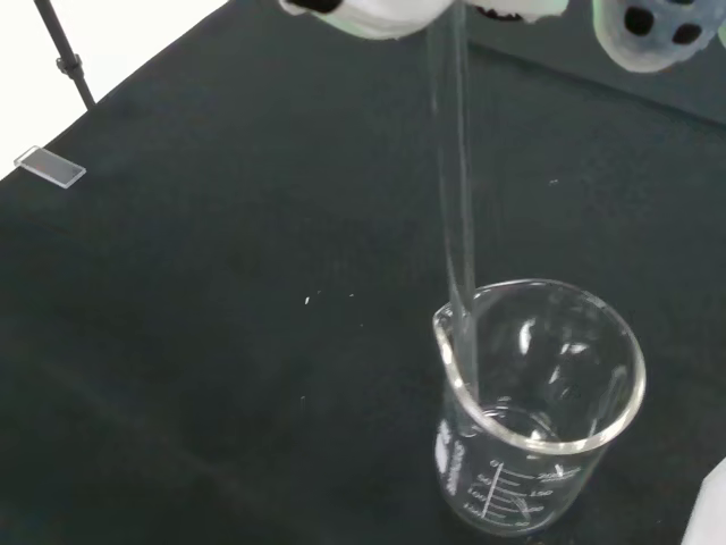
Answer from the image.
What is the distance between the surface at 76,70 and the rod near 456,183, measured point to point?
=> 823 millimetres
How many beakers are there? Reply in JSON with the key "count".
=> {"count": 1}
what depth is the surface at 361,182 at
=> 427 millimetres
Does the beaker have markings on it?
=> Yes, the beaker has white markings on it.
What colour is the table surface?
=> The table surface is black.
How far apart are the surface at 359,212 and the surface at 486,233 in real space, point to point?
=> 76 millimetres
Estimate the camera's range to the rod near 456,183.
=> 423 millimetres
